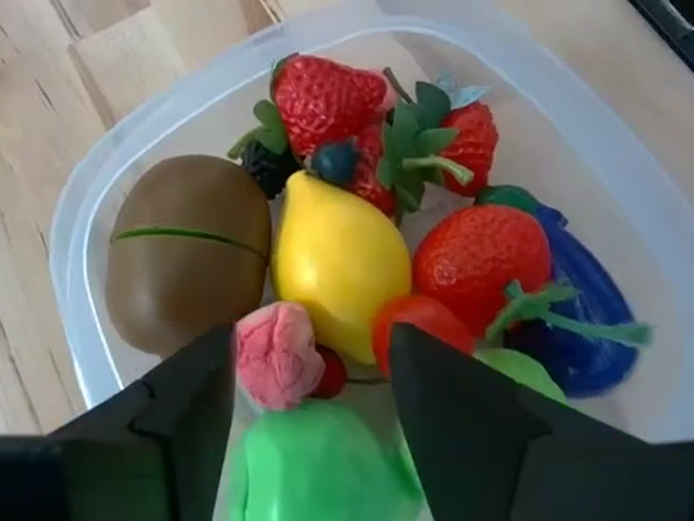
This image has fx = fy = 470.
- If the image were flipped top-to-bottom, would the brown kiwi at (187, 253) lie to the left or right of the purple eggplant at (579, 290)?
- left
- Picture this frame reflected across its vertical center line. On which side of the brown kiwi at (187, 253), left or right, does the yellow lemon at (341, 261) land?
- left
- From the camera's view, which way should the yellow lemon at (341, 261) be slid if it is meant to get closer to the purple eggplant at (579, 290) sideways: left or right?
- right
